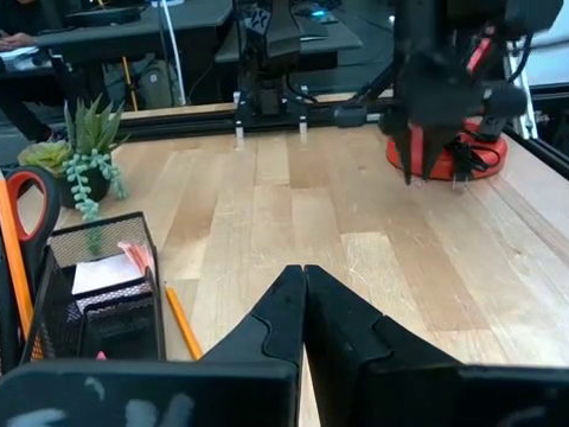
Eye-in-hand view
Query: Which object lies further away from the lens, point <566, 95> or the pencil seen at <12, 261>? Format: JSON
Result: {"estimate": "point <566, 95>"}
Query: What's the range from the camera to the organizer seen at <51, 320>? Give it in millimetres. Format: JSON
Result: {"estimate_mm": 226}
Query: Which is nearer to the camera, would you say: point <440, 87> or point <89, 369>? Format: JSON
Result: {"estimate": "point <89, 369>"}
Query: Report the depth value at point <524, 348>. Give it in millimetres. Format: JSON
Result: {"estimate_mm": 283}
